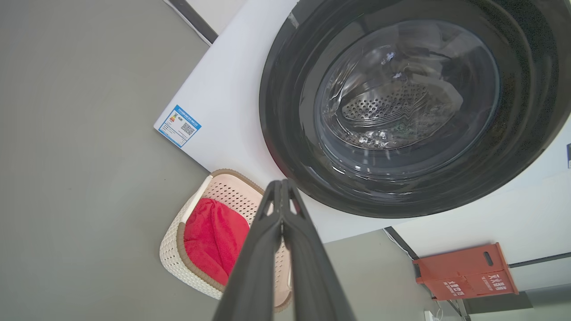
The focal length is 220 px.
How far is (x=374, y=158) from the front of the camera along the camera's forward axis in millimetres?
457

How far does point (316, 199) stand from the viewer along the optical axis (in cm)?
50.4

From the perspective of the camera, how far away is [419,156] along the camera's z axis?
0.436 metres

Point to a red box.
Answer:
[466,272]
